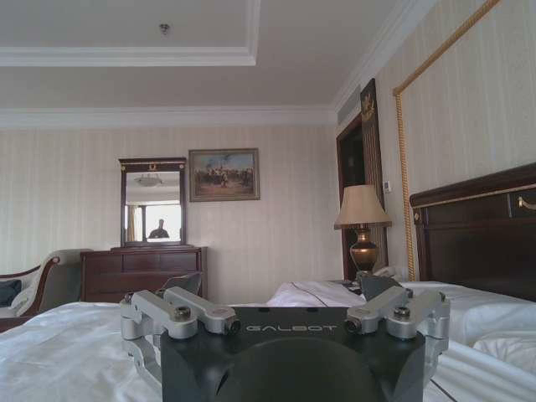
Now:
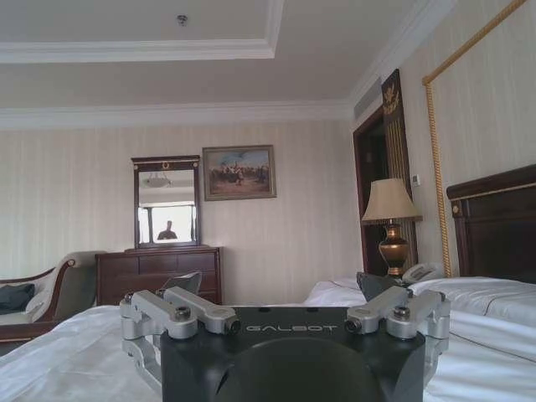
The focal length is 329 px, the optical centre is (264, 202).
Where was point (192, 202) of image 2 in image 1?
[178, 202]
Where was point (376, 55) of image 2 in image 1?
[355, 64]
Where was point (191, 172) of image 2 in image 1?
[177, 173]
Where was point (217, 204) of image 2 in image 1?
[202, 205]
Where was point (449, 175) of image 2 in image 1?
[414, 183]
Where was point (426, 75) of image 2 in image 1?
[396, 87]
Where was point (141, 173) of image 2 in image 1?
[128, 174]
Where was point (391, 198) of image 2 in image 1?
[362, 204]
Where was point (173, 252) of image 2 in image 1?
[156, 251]
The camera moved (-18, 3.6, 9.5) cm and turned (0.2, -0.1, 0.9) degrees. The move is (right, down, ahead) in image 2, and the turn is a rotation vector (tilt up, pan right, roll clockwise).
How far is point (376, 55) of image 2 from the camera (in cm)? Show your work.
Same point in image 1: (355, 64)
Lens distortion: small
Without the rotation = (355, 64) rotated by (-0.2, 0.1, -0.9) degrees = (353, 64)
Parallax in x = 353 - 376 = -23 px
Pixels from centre = 353 - 264 = 89 px
Depth = (focal length * move right - pixels from centre * move ahead) / parallax = (329 * (-18) - 89 * 9.5) / (-23) = (-5922 - 845.5) / (-23) = -6767.5 / (-23) = 294.2 cm
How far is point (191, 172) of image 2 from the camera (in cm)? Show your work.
Same point in image 1: (177, 173)
Lens distortion: small
Without the rotation = (177, 173) rotated by (-0.2, 0.1, -0.9) degrees = (177, 176)
Parallax in x = 177 - 191 = -14 px
Pixels from centre = 177 - 264 = -87 px
Depth = (focal length * move right - pixels from centre * move ahead) / parallax = (329 * (-18) - (-87) * 9.5) / (-14) = (-5922 - (-826.5)) / (-14) = -5095.5 / (-14) = 364.0 cm
